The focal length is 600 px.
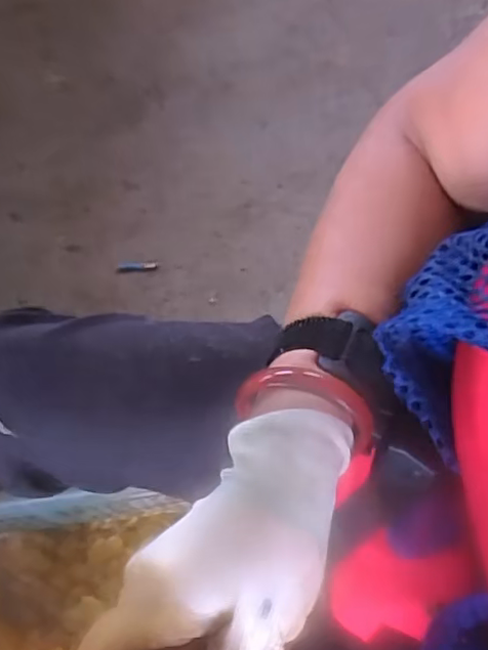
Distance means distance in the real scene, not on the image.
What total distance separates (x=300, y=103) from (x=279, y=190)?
0.139 meters

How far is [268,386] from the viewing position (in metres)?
0.273

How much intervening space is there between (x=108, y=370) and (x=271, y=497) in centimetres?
23.3

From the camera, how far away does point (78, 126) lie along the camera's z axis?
3.749 feet

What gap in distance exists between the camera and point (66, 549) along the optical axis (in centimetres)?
78.1

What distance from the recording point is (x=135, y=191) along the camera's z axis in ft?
3.462

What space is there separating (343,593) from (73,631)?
0.502 meters

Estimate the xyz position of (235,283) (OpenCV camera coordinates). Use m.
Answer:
(-0.014, -0.048, 1.012)

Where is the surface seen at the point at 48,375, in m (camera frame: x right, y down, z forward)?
(-0.135, 0.041, 0.418)

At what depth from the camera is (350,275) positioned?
309mm

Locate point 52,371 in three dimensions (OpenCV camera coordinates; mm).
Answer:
(-133, 39, 420)

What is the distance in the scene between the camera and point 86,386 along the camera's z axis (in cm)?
42.5

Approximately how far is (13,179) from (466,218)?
1.005 meters

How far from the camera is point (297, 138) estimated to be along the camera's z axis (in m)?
1.072

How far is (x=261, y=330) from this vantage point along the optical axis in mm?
513

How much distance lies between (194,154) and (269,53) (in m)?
0.275

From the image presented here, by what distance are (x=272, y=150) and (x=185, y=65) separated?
277 mm

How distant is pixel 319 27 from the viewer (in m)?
1.180
